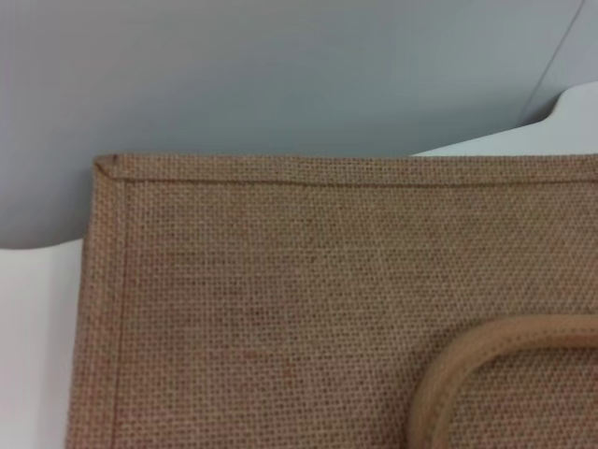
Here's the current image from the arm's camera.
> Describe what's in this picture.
A close-up of a brown woven bag with a tan curved handle, in front of smooth grey and white surfaces.
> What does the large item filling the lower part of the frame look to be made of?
It looks like burlap or a similar coarse fabric.
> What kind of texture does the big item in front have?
coarse woven weave
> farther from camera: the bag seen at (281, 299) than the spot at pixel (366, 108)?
nope
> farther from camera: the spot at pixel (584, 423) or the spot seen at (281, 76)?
the spot seen at (281, 76)
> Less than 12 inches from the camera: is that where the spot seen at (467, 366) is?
yep
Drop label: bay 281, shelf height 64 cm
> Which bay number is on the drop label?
The label says bay 281.
